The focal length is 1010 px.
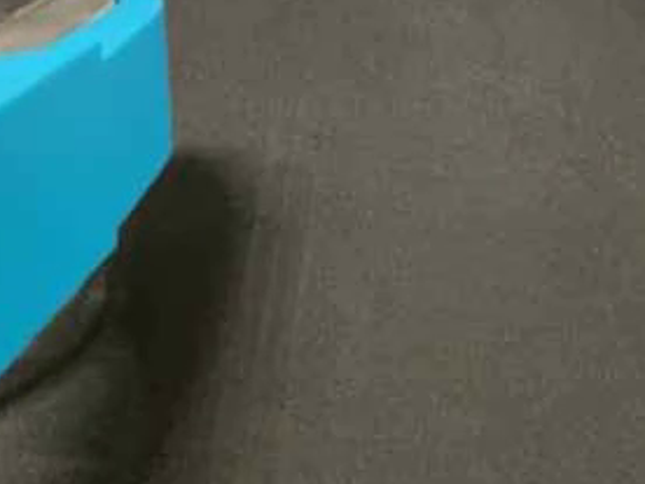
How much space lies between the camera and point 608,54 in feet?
0.869

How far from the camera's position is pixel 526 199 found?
8.79 inches

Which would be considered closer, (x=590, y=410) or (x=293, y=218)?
(x=590, y=410)

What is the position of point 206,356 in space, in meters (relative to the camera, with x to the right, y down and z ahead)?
(-0.021, 0.021, 0.187)

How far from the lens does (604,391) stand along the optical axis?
191mm

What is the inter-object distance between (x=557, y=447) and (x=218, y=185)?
87 millimetres

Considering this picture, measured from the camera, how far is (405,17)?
267 millimetres

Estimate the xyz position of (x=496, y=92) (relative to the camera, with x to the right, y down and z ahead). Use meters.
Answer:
(0.043, -0.037, 0.249)

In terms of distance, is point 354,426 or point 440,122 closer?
point 354,426

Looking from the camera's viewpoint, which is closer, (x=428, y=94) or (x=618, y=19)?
(x=428, y=94)

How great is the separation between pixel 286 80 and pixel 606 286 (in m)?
0.089

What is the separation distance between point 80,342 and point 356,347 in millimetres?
50

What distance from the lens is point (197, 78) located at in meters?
0.241

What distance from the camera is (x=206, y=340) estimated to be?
0.189m

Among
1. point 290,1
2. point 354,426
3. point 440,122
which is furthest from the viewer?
point 290,1

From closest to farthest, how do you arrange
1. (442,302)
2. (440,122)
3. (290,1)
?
1. (442,302)
2. (440,122)
3. (290,1)

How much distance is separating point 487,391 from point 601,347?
26 millimetres

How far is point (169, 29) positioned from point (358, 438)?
0.122 metres

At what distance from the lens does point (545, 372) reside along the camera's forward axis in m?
0.192

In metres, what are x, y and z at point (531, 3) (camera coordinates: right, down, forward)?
(0.058, -0.066, 0.277)

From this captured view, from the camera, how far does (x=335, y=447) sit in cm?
17.7

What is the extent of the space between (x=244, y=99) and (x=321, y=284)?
58 millimetres

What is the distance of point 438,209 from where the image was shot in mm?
219
